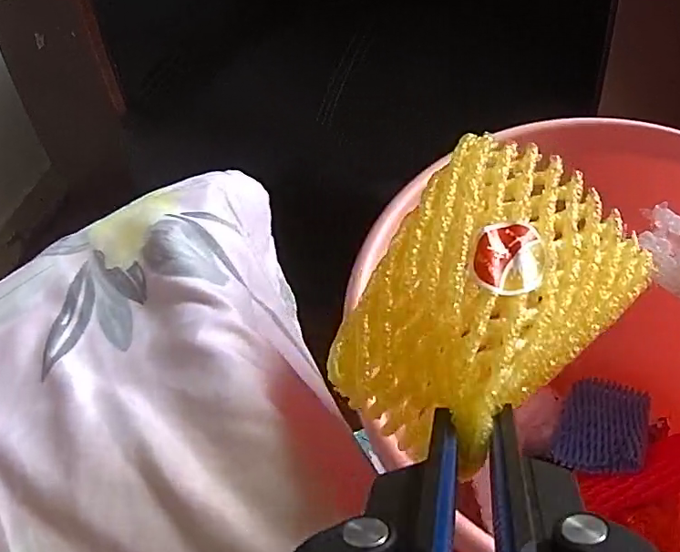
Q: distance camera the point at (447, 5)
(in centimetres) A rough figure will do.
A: 72 centimetres.
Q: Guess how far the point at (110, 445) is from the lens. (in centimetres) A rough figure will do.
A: 21 centimetres.
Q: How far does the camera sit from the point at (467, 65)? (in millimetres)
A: 602 millimetres.
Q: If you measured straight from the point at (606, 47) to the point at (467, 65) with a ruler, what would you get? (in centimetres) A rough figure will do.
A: 21 centimetres.
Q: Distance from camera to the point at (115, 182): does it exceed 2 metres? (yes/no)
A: No.
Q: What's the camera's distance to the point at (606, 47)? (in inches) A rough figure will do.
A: 16 inches.
